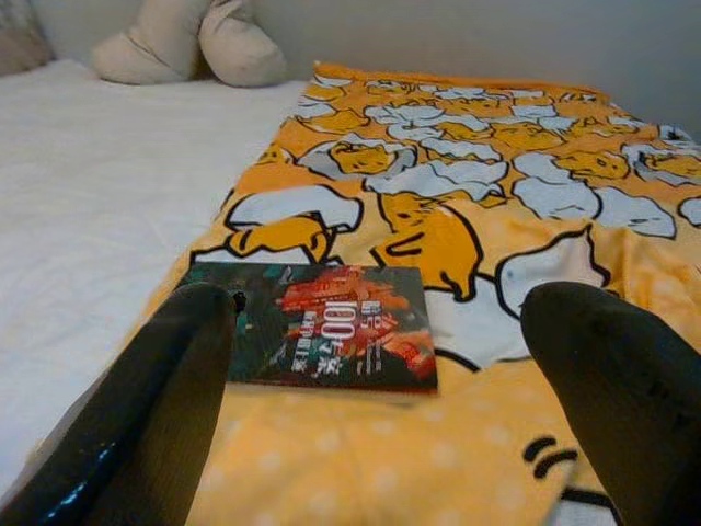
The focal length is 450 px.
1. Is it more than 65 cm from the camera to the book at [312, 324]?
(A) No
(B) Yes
A
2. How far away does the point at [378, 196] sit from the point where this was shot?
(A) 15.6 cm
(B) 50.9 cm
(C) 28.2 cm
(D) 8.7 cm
B
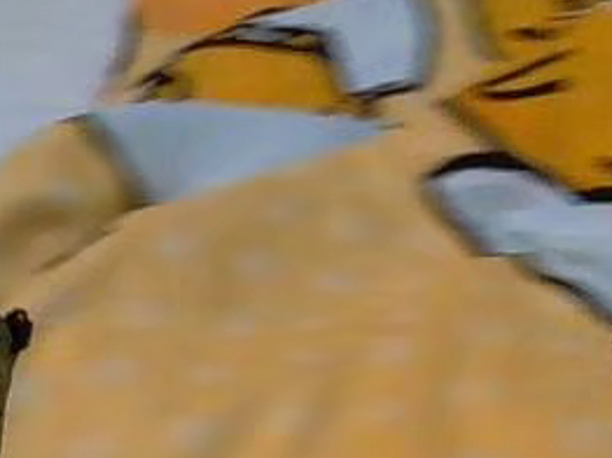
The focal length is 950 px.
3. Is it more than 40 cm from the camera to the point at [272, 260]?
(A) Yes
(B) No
B
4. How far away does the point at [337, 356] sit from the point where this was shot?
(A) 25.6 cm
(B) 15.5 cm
A
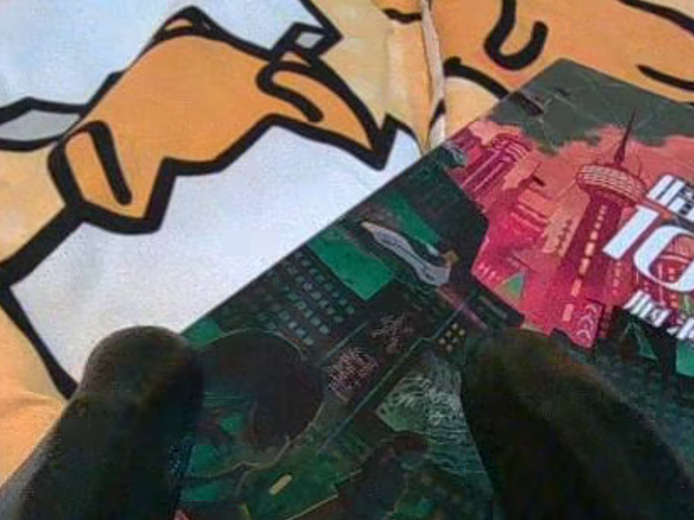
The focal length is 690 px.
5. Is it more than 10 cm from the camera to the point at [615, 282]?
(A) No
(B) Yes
B
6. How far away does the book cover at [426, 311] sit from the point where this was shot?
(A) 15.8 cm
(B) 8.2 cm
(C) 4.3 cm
A
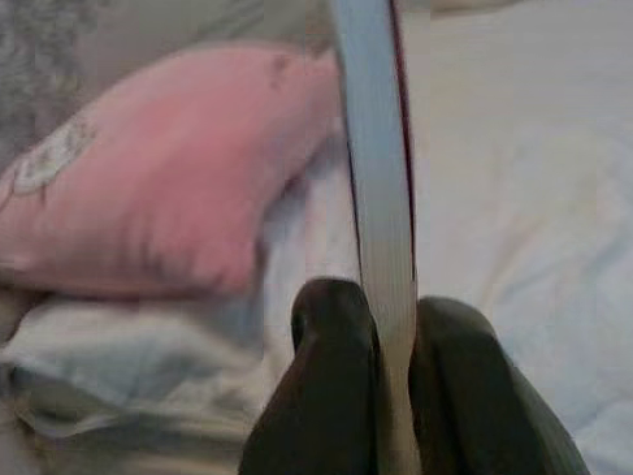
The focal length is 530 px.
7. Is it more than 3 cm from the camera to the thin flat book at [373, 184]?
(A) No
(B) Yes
B
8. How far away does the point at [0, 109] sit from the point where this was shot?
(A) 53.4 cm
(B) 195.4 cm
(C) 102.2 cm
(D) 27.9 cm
A
